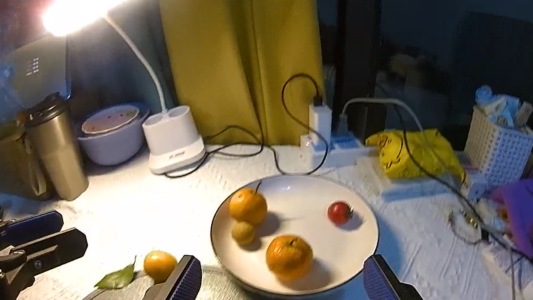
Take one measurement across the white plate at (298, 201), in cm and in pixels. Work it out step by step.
Actual span ≈ 17.4 cm
Edges: (210, 235), (377, 238)
Span in pixels = sqrt((377 - 210)^2 + (238 - 235)^2) = 167 px
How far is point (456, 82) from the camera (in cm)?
45.3
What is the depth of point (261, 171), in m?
0.408
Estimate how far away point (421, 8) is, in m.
0.357
